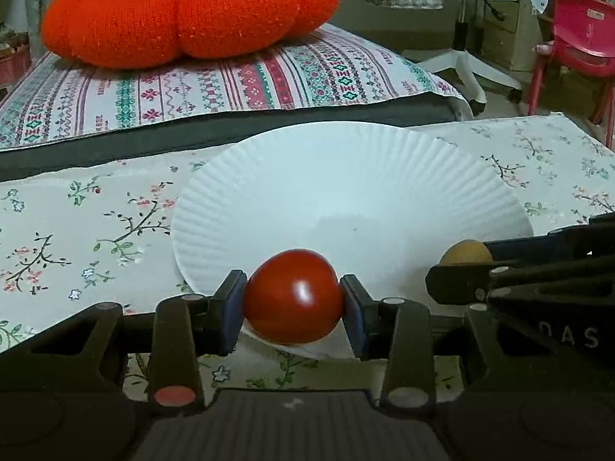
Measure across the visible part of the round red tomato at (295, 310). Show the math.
Actual size ≈ 3.4 cm
Opposite edges: (275, 256), (308, 343)
Apparent size = √((308 - 275)² + (343 - 256)²) = 93 px
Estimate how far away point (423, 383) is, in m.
0.064
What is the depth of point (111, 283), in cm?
21.9
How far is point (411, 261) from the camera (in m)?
0.235
